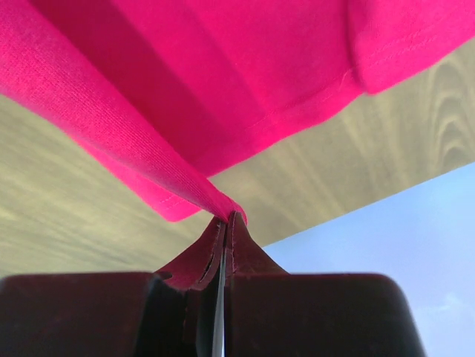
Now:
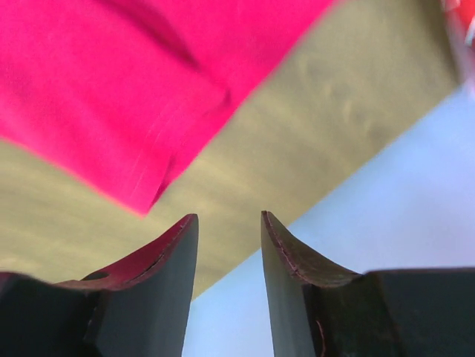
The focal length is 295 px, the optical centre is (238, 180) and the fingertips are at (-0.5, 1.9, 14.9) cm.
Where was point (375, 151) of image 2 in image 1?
[441, 172]
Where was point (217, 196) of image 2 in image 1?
[266, 182]
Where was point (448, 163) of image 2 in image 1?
out of view
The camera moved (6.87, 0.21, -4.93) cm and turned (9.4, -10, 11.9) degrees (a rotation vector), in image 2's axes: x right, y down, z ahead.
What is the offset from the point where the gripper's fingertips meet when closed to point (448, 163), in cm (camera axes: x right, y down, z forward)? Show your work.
Match in image 1: out of view, so can't triangulate
Depth by eye ≈ 23.5 cm
Right of the camera ≈ 17.0 cm
Down from the camera ≈ -1.4 cm
From the fingertips = (right, down, depth) − fingertips = (17.0, -1.4, 23.5) − (-0.5, 1.9, 14.9) = (17.5, -3.3, 8.6) cm
Between the fingers? no
